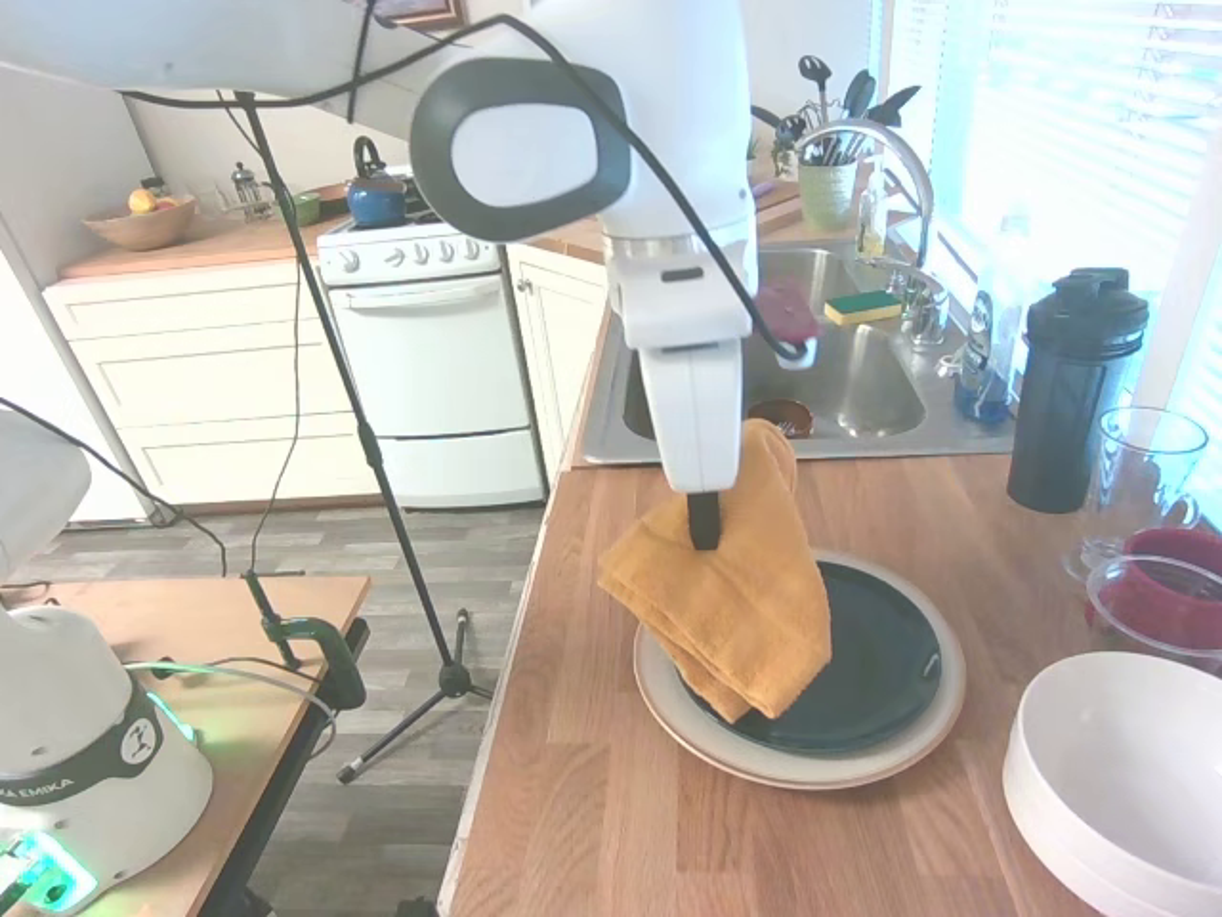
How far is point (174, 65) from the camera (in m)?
0.375
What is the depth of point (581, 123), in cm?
34.8
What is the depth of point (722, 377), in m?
0.373
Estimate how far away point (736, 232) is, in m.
0.396
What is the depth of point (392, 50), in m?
0.439
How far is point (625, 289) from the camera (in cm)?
39.7
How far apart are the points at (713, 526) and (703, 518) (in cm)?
1.0
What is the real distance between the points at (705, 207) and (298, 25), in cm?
25.6
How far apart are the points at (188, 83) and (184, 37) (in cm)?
3.0
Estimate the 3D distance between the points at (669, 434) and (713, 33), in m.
0.192
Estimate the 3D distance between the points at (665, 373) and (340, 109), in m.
0.267
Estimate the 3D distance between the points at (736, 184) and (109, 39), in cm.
30.6
